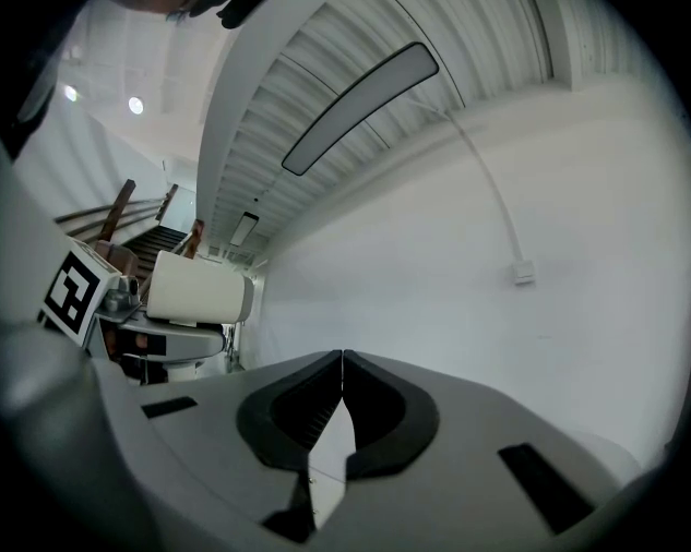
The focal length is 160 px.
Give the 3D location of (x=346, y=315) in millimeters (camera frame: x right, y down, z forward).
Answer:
(7, 267, 1087)

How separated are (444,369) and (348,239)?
1025mm

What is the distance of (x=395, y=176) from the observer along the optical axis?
1.023 meters

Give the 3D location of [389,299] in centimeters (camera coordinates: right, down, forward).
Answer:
(23.9, 12.9, 88.1)

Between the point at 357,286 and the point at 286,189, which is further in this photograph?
the point at 286,189

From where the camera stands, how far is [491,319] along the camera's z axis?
1.671 feet

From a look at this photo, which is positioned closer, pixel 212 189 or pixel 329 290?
pixel 329 290

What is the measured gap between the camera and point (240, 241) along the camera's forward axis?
243.2 centimetres

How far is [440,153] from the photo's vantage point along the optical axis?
79.0 centimetres

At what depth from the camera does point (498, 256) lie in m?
0.530

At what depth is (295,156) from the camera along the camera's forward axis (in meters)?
0.935

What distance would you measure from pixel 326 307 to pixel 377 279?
49.3cm

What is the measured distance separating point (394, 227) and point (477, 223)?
1.509 ft

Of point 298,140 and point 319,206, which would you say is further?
point 319,206

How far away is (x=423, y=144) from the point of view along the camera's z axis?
0.894m

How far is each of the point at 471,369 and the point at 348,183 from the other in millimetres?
1614

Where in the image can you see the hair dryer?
[198,295]

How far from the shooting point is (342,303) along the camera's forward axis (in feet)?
3.759
